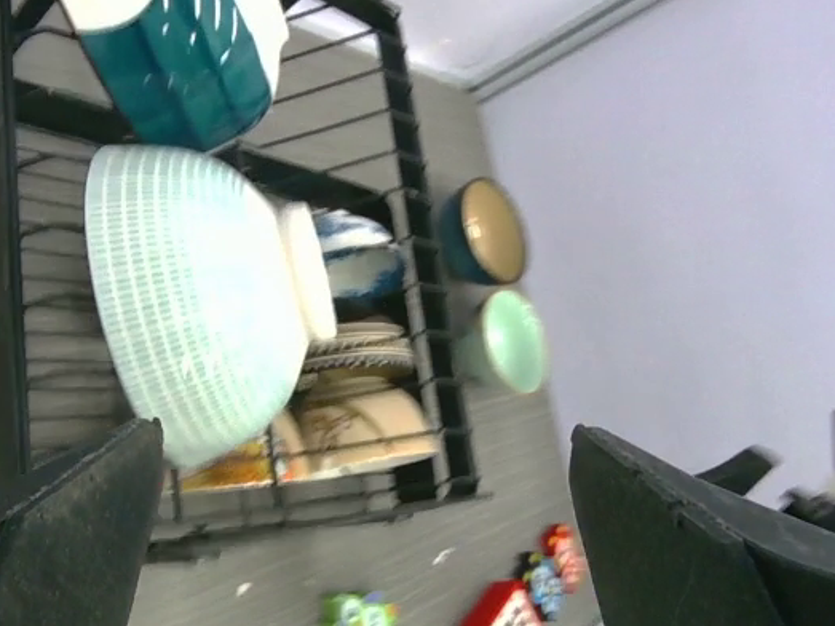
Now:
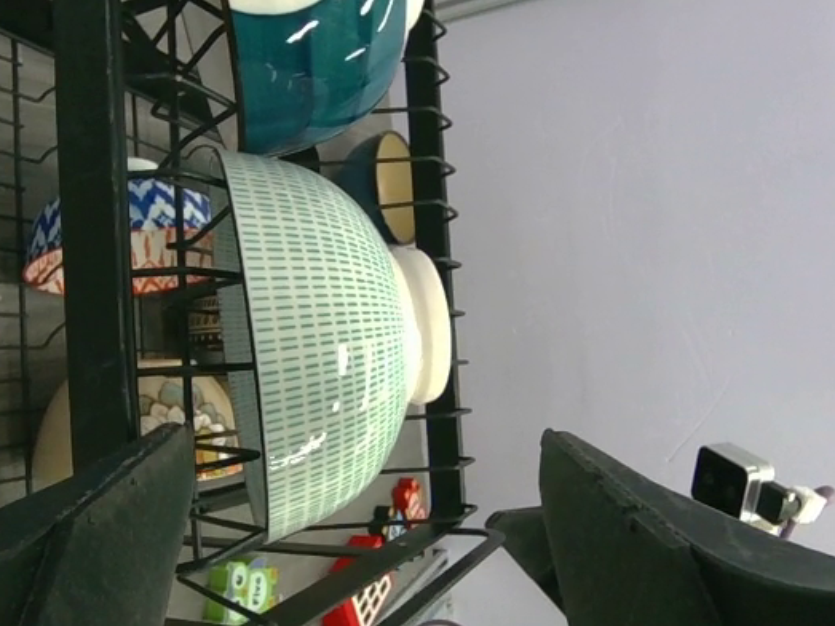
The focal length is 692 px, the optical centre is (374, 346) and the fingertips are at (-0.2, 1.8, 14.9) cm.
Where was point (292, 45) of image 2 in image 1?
[137, 49]
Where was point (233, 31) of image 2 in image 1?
[86, 47]
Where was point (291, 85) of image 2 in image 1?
[149, 82]
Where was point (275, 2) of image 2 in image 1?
[109, 17]
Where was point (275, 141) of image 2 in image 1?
[170, 135]
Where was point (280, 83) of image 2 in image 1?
[140, 83]
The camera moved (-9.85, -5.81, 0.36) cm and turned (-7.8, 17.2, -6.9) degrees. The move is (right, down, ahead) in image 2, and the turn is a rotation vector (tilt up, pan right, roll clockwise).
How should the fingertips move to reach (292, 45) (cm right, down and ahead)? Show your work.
Same point in image 1: (137, 49)
Lens distortion: small
With the camera's turn undone = (137, 49) rotated by (7.8, -17.2, 6.9) degrees = (-107, -183)
Parallax in x = -107 - 292 = -399 px
Pixels from centre = -107 - 374 = -481 px
Depth = (focal length * move right - pixels from centre * move ahead) / parallax = (692 * (-9.85) - (-481) * 0.36) / (-399) = (-6816.2 - (-173.16)) / (-399) = -6643.04 / (-399) = 16.6 cm
Right of the camera = (x - centre x) * depth / focal length = (292 - 374) * 16.6 / 692 = -2.0 cm
Down from the camera = (y - centre y) * depth / focal length = (45 - 346) * 16.6 / 692 = -7.2 cm
Offset = (right, down, depth) - fingertips = (-2.0, -7.2, 16.6) - (-0.2, 1.8, 14.9) = (-1.8, -9.0, 1.7) cm
Is that point where the fingertips would close? no
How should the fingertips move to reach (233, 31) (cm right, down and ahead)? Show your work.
Same point in image 1: (86, 47)
Lens distortion: small
With the camera's turn undone = (86, 47) rotated by (7.8, -17.2, 6.9) degrees = (-184, -208)
Parallax in x = -184 - 233 = -417 px
Pixels from centre = -184 - 374 = -558 px
Depth = (focal length * move right - pixels from centre * move ahead) / parallax = (692 * (-9.85) - (-558) * 0.36) / (-417) = (-6816.2 - (-200.88)) / (-417) = -6615.32 / (-417) = 15.9 cm
Right of the camera = (x - centre x) * depth / focal length = (233 - 374) * 15.9 / 692 = -3.2 cm
Down from the camera = (y - centre y) * depth / focal length = (31 - 346) * 15.9 / 692 = -7.2 cm
Offset = (right, down, depth) - fingertips = (-3.2, -7.2, 15.9) - (-0.2, 1.8, 14.9) = (-3.0, -9.0, 1.0) cm
Is that point where the fingertips would close? no
